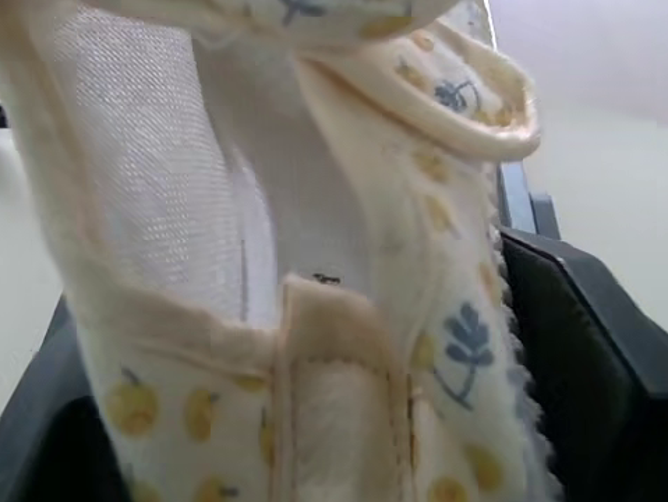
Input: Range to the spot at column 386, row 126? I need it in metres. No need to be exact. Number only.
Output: 0.06
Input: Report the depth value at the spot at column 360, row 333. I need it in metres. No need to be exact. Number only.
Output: 0.07
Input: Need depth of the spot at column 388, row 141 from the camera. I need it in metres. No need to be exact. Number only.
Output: 0.06
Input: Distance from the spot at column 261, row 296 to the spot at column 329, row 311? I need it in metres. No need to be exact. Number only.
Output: 0.01
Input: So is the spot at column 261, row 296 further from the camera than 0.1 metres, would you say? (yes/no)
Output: No.
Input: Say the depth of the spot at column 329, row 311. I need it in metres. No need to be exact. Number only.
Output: 0.07
